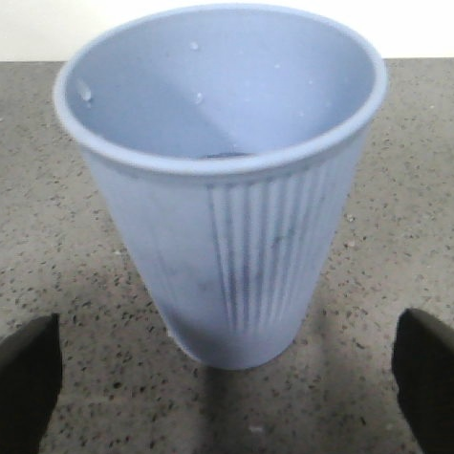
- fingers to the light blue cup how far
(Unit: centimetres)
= 8.2
